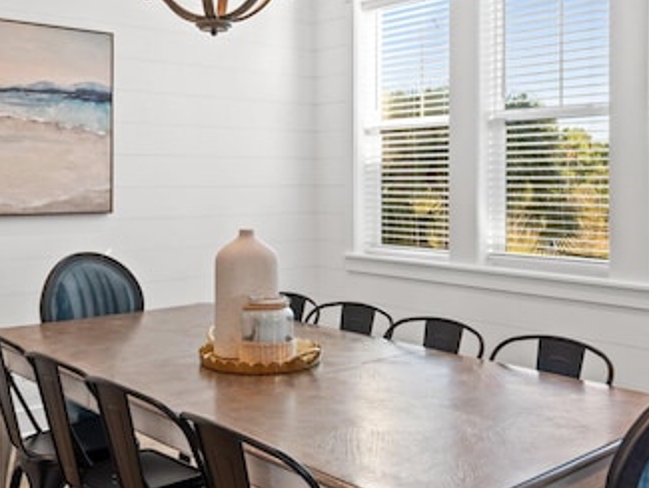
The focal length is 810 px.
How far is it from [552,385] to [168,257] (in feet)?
9.65

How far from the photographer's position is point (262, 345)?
2.54 m

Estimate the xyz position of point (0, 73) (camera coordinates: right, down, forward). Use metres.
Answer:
(-1.68, -0.89, 4.11)

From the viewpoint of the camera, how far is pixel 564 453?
1.82 m

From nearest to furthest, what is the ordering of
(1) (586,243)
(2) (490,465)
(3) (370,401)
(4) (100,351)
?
(2) (490,465) < (3) (370,401) < (4) (100,351) < (1) (586,243)

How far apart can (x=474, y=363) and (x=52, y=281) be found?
1.89m

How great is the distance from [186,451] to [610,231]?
8.25 feet

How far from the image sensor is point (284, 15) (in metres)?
5.34

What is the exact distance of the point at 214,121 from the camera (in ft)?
16.5

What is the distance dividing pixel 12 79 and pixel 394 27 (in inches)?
92.6

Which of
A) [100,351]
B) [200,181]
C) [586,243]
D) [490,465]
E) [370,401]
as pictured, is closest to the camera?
[490,465]

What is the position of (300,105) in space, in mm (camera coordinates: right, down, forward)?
(-166, -958, 5488)

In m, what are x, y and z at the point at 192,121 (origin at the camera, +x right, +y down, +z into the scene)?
(-0.81, -0.76, 4.91)

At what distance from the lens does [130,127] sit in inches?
182

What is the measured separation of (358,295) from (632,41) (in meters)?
2.36

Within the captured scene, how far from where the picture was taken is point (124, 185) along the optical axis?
4.63 meters

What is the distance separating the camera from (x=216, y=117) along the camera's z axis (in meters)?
5.03

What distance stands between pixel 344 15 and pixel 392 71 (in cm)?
52

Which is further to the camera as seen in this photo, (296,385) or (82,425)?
(82,425)

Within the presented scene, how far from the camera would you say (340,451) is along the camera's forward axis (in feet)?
6.02

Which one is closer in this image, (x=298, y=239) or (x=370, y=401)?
(x=370, y=401)

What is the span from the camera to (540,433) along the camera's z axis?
1.97 m

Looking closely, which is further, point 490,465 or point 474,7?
point 474,7
